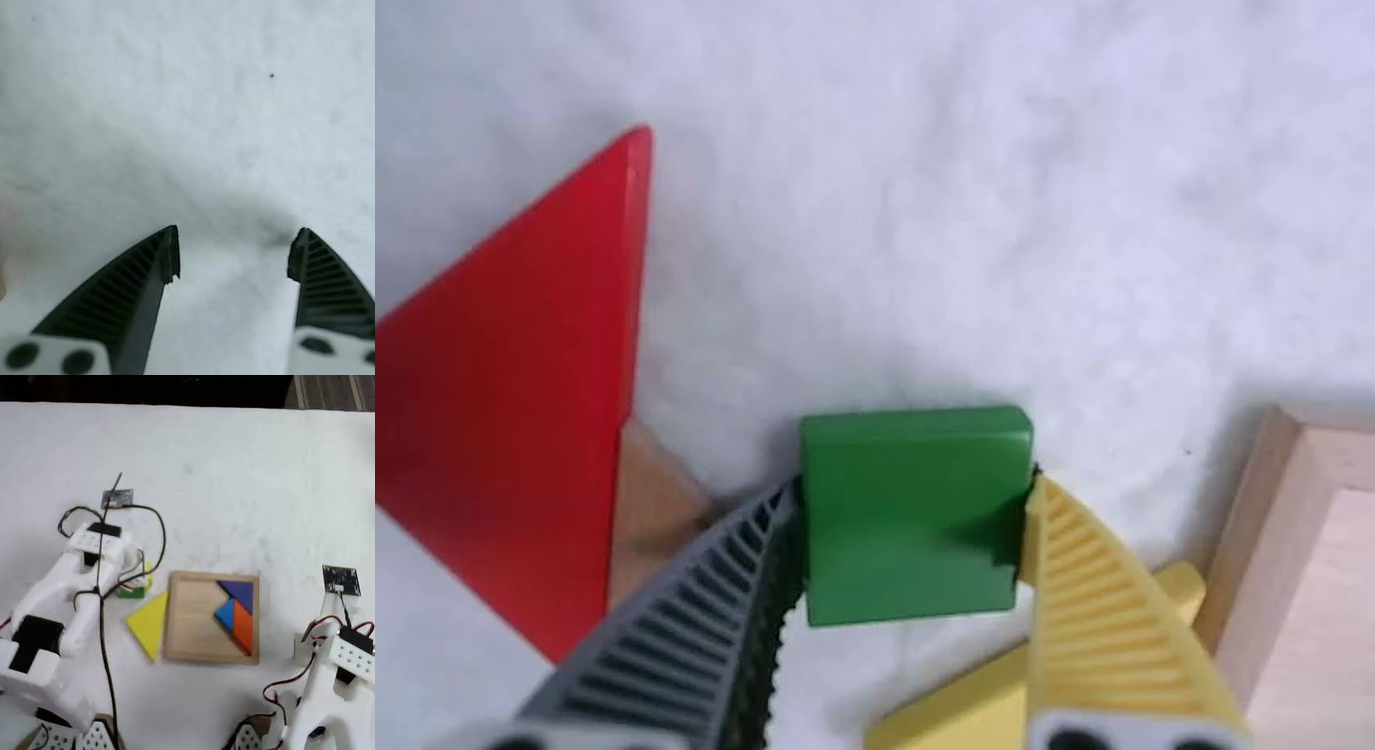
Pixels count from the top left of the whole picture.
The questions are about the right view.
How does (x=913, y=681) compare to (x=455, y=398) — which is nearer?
(x=455, y=398)

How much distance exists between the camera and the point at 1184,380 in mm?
114

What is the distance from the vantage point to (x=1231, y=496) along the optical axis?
0.121m

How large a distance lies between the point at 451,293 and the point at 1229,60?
4.23 inches

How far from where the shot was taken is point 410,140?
0.324 ft

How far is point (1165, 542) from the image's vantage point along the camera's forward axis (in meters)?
0.124

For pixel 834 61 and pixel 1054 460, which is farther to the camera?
pixel 1054 460

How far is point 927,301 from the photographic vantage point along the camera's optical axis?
10.8cm

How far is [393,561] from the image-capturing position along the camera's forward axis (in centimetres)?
12.4

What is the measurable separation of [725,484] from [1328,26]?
0.108 meters

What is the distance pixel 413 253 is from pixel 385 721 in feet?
0.306

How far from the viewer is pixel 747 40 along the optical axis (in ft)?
0.311

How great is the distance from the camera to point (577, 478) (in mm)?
107

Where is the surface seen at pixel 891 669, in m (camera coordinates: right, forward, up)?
(0.003, 0.133, -0.054)

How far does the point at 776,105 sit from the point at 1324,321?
86 millimetres

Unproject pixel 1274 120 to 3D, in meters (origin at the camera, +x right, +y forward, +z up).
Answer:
(0.054, 0.100, 0.035)

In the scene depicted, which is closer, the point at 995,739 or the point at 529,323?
the point at 529,323
